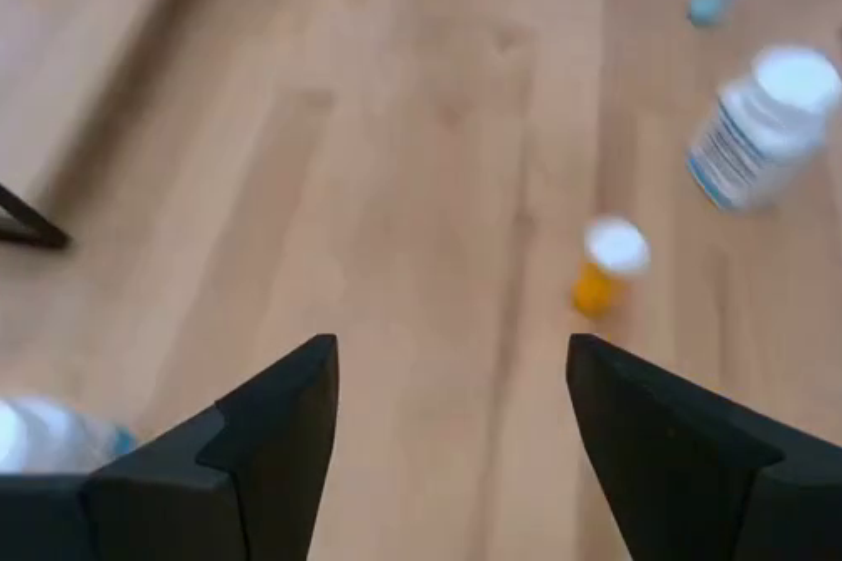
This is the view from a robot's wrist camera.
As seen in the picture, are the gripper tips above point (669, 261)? no
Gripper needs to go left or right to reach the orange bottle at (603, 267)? right
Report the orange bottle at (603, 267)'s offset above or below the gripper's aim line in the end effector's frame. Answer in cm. 3.2 cm down
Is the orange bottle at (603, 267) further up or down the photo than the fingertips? up
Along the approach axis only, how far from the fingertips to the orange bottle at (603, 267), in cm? 14.4 cm
